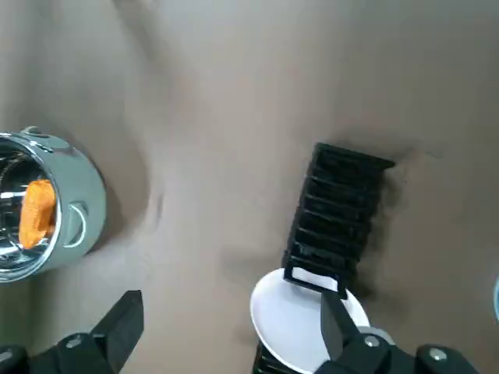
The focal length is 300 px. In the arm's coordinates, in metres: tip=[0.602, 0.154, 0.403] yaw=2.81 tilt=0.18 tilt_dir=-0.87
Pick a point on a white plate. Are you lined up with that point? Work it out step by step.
White plate: at (284, 308)
Where the gripper would land: (280, 212)
Gap right in the picture ≈ 0.010 m
Gap up in the picture ≈ -0.147 m
Picture right, in the arm's axes = (cos(yaw), sin(yaw)) = (cos(2.81), sin(2.81)) = (-0.946, 0.326)
Picture up, in the arm's axes = (-sin(yaw), cos(yaw)) = (-0.326, -0.946)
Move = gap right · picture right + gap up · picture up = 0.010 · (-0.946, 0.326) + (-0.147) · (-0.326, -0.946) = (0.038, 0.142) m
Target = tip + move = (0.602, 0.154) + (0.038, 0.142) = (0.640, 0.296) m
Distance to move = √(0.038² + 0.142²) = 0.147 m
Lined up (within 0.02 m)? 0.147 ≥ 0.02, so no
